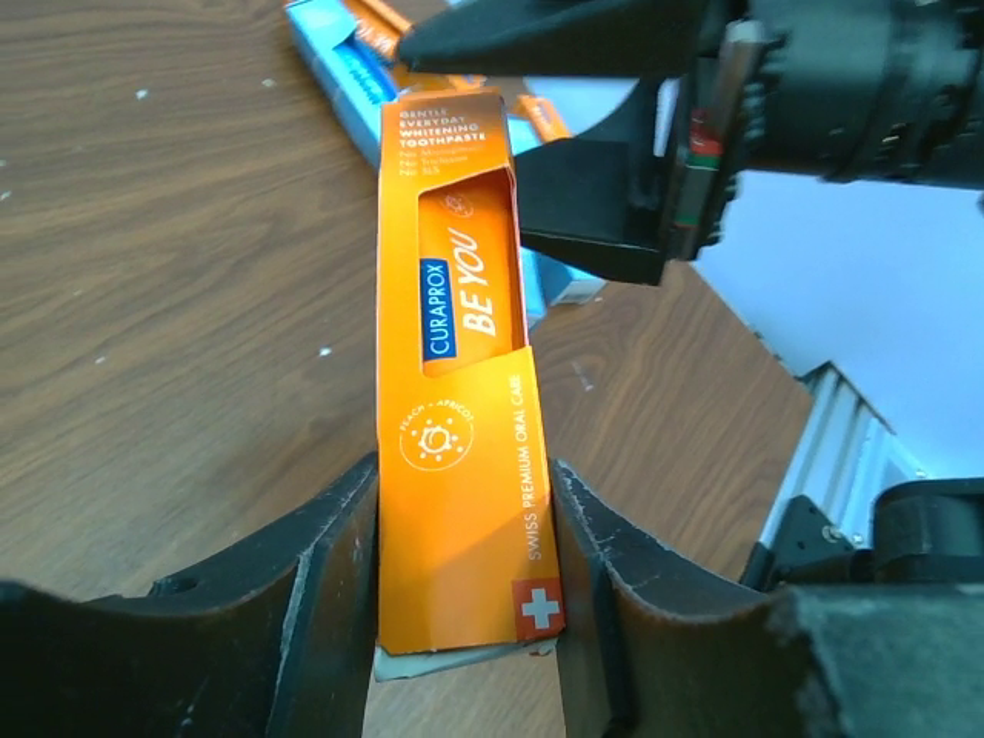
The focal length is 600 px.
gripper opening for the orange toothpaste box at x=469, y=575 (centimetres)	3.5
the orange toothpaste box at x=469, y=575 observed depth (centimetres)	11.4
